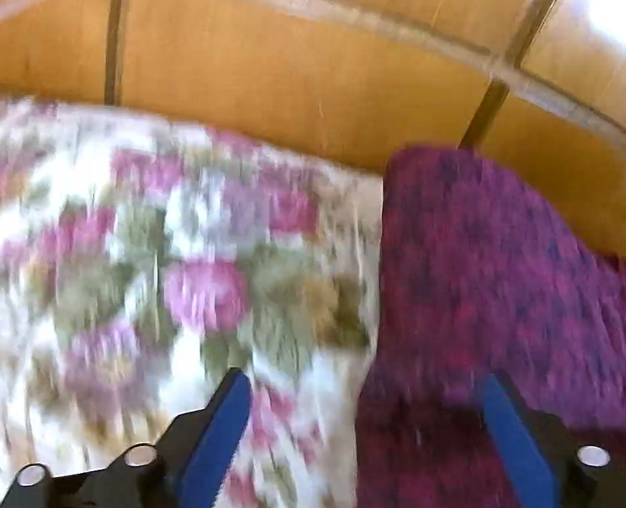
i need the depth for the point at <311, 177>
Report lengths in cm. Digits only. 34.3
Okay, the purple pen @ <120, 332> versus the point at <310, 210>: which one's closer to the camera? purple pen not visible
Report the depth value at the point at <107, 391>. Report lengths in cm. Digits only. 17.9
